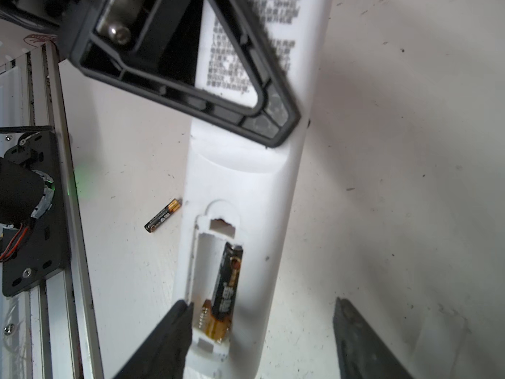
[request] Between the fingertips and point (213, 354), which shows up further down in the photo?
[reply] point (213, 354)
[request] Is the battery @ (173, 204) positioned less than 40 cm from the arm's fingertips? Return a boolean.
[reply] true
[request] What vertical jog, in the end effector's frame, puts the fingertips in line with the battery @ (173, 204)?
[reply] 6.6 cm down
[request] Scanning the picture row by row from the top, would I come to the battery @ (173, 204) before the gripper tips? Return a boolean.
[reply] true
